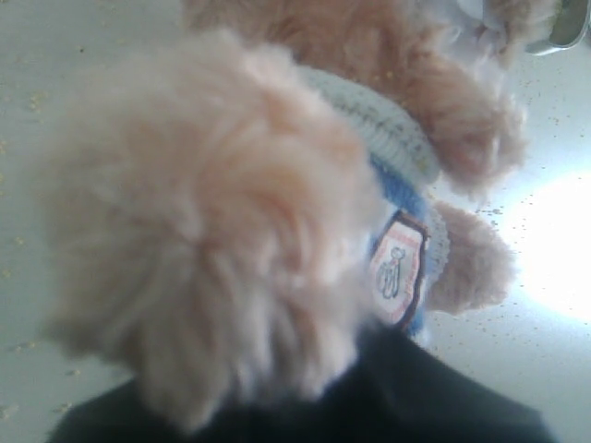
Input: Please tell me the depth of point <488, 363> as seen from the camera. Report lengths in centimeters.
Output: It's 35.1cm away.
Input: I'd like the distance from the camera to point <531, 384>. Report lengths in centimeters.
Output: Around 38.7cm.
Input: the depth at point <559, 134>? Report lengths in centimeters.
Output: The camera is 43.5cm from point <559, 134>.
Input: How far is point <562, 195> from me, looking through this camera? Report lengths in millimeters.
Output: Roughly 435mm.
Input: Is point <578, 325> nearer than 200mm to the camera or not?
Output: no
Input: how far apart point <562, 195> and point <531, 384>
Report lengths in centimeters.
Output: It's about 17.6cm.
